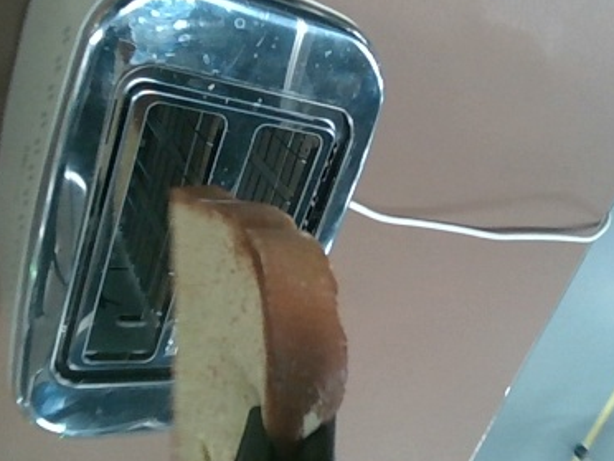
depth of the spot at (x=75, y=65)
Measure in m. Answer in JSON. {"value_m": 0.263}
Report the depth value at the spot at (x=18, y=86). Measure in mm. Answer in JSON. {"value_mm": 387}
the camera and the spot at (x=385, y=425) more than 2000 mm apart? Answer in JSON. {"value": false}
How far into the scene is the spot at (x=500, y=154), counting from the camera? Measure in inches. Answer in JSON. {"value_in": 25.7}
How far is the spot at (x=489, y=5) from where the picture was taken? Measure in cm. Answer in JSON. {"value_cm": 55.6}
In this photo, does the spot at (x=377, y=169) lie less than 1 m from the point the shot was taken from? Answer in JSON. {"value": true}
